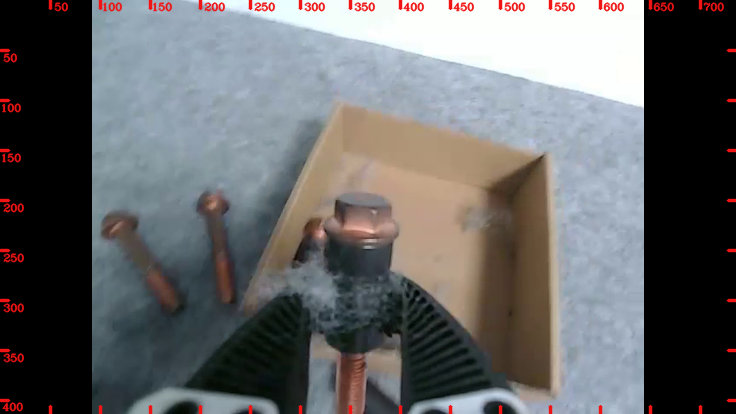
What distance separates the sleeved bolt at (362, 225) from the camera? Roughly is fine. Its depth is about 0.11 meters.
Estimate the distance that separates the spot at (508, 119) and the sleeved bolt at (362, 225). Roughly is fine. About 0.33 meters.
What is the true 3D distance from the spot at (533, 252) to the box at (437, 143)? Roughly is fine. About 0.11 meters.
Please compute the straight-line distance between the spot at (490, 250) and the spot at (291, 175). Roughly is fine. Just about 0.16 meters.
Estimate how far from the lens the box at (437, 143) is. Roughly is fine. About 0.29 meters from the camera.
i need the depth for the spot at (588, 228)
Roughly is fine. It's 0.32 meters away.
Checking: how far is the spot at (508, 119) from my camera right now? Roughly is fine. Maybe 0.39 meters.
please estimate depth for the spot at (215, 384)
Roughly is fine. 0.08 meters or so.
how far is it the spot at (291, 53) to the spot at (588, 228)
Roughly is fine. About 0.32 meters apart.
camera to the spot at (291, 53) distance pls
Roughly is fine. I'd estimate 0.40 meters.
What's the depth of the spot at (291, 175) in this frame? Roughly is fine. I'd estimate 0.31 meters.
